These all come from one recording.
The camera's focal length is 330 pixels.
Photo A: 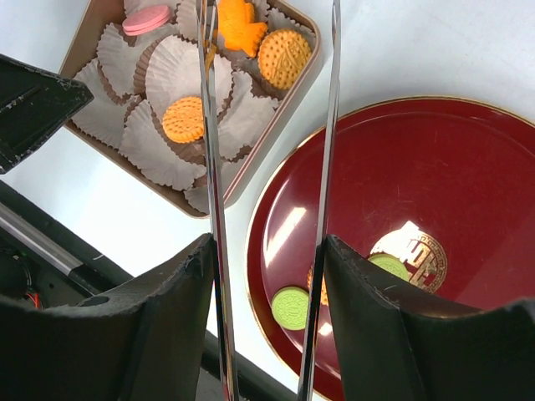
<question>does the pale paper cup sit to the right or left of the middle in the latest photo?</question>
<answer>left</answer>
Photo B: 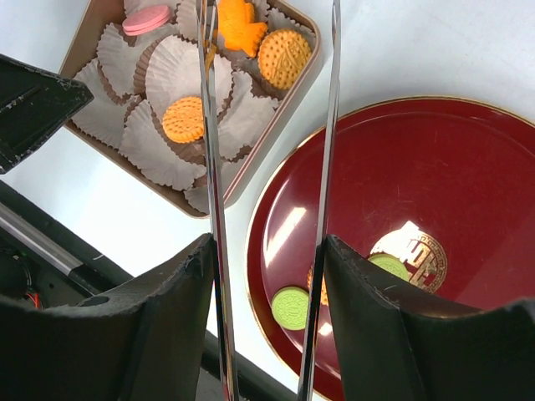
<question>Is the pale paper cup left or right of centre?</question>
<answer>left</answer>
